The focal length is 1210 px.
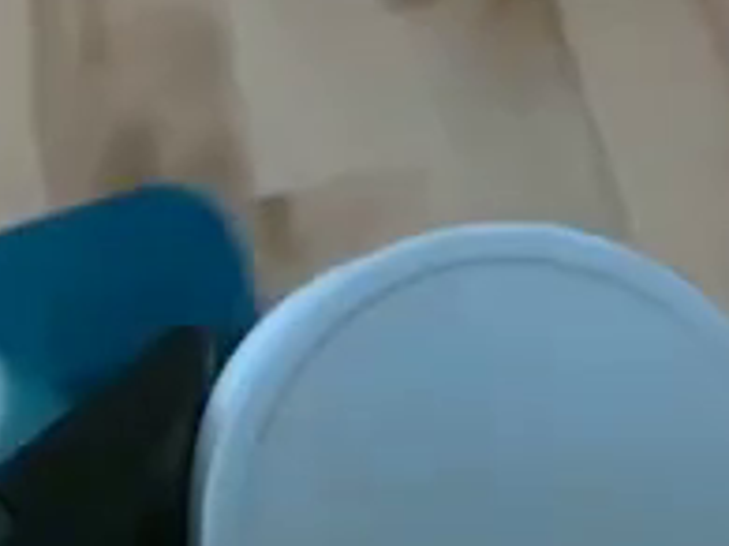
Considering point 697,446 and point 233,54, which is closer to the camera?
point 697,446

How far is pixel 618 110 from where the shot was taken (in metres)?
0.31

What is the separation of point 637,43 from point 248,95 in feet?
0.35

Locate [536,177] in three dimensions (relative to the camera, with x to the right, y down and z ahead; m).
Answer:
(0.044, -0.025, 0.310)

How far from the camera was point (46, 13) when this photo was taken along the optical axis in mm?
361

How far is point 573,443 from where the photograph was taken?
7.4cm

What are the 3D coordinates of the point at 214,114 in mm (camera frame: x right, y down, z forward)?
(-42, -45, 336)

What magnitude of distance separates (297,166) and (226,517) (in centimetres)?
25.7

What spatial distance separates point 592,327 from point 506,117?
0.25 metres

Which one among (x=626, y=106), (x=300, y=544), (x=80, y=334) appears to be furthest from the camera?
(x=626, y=106)

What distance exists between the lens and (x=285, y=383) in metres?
0.07

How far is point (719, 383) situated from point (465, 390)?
0.02 m

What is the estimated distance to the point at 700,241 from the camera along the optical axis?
29.5cm

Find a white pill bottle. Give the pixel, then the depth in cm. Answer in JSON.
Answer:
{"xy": [502, 529], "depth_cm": 7.2}

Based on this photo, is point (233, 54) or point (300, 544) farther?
point (233, 54)

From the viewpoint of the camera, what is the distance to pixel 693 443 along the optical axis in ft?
0.24

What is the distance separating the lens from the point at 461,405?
7.4 cm

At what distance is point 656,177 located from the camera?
30.3 centimetres
